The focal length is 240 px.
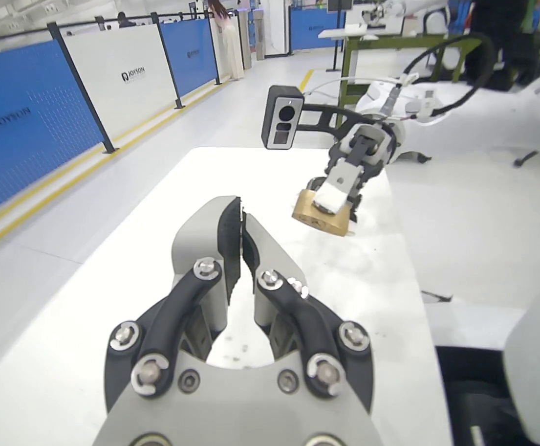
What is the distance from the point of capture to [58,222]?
1.422 meters

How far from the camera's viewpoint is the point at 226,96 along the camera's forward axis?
3.494m

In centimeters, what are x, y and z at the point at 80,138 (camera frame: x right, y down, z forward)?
(-170.8, -76.3, 187.9)

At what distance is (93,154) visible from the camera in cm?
207.3

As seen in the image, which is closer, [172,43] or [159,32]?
[159,32]

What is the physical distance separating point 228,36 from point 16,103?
3529 mm

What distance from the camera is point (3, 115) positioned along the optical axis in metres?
1.292

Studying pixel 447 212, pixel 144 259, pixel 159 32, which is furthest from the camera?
pixel 159 32

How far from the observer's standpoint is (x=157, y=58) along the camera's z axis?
2.582 meters

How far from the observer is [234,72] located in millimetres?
4103

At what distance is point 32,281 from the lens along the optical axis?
108.5 centimetres

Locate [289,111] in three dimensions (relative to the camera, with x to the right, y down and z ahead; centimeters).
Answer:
(2.1, -12.0, 25.0)

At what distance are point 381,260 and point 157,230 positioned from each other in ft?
1.447

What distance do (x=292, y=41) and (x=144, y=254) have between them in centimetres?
606.9

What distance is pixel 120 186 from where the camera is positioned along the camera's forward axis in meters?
1.744

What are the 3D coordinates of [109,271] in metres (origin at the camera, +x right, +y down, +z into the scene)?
(-0.299, 0.091, 0.405)

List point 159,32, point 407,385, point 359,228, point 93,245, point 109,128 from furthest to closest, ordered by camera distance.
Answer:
1. point 159,32
2. point 109,128
3. point 93,245
4. point 359,228
5. point 407,385

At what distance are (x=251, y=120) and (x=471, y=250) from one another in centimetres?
234.2

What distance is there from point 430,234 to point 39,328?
153.6 centimetres

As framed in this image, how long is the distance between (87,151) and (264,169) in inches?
88.82

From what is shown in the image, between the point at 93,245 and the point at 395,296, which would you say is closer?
the point at 395,296

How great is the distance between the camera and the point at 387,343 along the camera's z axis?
314 millimetres

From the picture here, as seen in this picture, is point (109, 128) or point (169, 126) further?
point (169, 126)
